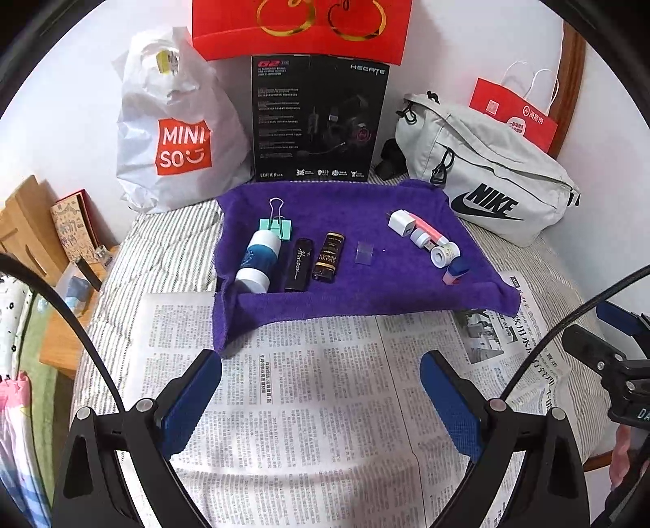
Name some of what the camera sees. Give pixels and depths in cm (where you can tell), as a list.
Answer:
- white-and-blue bottle (258,260): 25.1 cm
- newspaper (309,406): 19.9 cm
- bed (171,260): 29.3 cm
- green binder clip (277,226)
- white charger (400,223): 33.0 cm
- pink tube (431,230): 34.3 cm

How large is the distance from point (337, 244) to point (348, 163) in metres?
0.20

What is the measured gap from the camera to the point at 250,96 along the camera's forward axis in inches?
12.12

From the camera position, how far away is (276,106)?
311 mm

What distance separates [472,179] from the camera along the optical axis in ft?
1.08

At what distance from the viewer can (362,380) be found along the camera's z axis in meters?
0.22

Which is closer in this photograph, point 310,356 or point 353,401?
point 353,401

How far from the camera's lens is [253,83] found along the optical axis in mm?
272

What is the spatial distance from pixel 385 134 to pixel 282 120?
0.24 m

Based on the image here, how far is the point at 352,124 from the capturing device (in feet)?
1.15

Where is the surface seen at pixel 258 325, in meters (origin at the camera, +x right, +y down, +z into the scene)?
(-0.063, 0.043, 0.245)

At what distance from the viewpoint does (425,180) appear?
1.250ft

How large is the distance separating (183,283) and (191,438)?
0.596 feet

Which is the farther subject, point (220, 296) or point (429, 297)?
point (429, 297)

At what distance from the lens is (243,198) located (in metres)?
0.33

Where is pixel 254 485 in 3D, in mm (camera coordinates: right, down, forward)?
(-54, 164, 146)

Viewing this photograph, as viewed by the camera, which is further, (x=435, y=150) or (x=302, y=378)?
(x=435, y=150)

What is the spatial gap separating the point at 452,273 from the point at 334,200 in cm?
20.5
